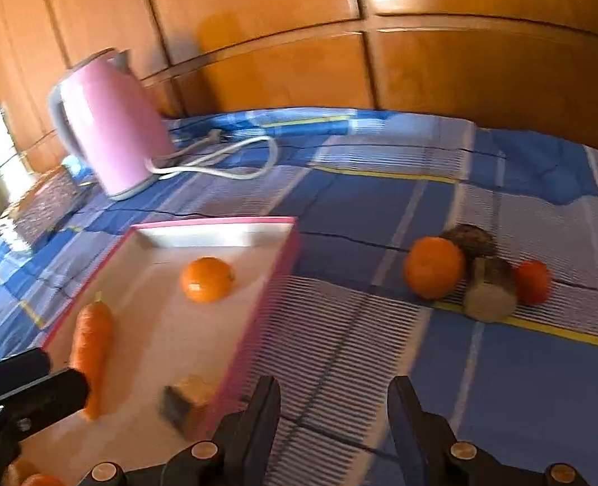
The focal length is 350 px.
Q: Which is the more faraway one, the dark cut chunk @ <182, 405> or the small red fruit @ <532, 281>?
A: The small red fruit
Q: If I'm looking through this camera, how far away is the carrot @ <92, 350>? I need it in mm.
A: 214 millimetres
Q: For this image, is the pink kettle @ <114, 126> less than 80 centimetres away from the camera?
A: Yep
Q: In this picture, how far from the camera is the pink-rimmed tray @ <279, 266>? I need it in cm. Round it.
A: 24 centimetres
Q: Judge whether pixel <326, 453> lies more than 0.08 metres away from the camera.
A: Yep
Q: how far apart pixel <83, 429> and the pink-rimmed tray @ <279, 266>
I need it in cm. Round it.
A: 19 centimetres
